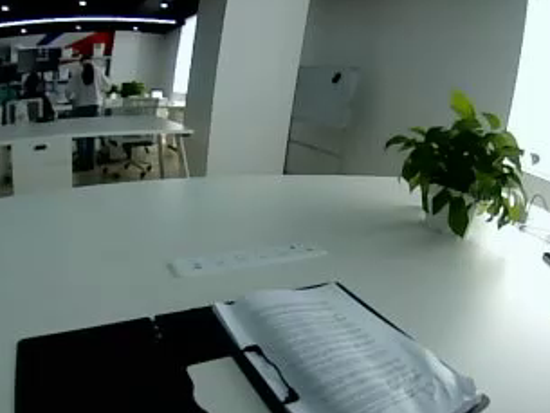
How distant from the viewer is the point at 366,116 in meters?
3.394

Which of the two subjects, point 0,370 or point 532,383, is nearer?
point 0,370

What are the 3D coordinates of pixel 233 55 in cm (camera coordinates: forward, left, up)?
(281.1, 33.6, 119.3)

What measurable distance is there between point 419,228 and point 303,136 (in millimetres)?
3297

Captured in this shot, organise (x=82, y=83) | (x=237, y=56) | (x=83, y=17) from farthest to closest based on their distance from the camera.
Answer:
(x=83, y=17)
(x=82, y=83)
(x=237, y=56)

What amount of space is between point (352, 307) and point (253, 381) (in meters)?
0.216

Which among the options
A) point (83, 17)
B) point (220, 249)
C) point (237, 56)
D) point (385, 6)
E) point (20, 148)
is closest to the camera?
point (220, 249)

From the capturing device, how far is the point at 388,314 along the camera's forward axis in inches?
21.14

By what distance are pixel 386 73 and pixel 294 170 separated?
159.9cm

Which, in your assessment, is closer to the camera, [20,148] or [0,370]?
[0,370]

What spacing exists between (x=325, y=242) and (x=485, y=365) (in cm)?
42.8

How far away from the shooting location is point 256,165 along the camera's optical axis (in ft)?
10.738

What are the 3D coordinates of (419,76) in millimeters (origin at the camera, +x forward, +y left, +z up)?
(2877, -1154, 1116)

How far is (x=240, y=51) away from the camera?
9.293ft

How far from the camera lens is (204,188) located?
1.091 m

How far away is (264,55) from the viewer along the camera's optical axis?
2.939 meters

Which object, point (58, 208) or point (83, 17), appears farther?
point (83, 17)

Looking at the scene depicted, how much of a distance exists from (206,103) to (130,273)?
8.402 ft

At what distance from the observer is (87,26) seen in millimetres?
6124

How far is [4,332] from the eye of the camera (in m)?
0.386

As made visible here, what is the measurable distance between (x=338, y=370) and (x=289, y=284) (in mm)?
228

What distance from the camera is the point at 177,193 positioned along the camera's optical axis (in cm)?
101.5

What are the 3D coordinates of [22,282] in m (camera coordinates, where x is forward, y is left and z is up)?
(0.507, 0.410, -0.102)
